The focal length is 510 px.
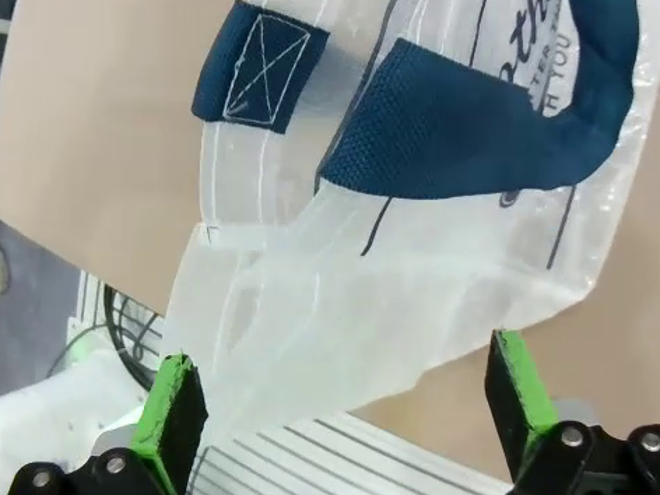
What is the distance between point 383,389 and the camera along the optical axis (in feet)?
0.915

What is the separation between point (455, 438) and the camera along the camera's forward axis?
369 millimetres

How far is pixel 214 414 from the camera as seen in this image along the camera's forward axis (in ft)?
0.601

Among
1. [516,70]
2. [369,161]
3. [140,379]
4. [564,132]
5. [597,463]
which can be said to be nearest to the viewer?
[597,463]

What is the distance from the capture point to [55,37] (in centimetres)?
49.2

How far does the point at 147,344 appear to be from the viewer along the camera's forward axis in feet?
2.245

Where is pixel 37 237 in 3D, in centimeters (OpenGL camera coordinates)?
(-35.3, 1.2, -54.3)

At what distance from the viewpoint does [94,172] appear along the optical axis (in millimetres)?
485

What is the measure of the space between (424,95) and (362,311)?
0.110m

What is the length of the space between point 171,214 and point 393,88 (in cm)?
36.9

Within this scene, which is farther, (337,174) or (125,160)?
(125,160)

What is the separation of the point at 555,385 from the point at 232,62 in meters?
0.307

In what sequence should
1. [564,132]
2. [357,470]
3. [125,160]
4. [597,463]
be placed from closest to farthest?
[597,463], [564,132], [125,160], [357,470]

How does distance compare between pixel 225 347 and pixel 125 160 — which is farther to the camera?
pixel 125 160

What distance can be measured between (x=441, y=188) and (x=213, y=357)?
9.4 centimetres

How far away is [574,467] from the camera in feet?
0.263

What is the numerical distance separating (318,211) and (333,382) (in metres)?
0.103

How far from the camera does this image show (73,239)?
0.513 meters

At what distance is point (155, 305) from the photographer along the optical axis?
1.555ft

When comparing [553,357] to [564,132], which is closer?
[564,132]

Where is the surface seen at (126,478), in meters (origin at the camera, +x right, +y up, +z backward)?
(-0.038, -0.044, -0.084)

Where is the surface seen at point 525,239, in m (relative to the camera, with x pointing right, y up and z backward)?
(0.131, 0.005, -0.324)

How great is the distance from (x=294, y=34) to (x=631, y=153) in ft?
0.820
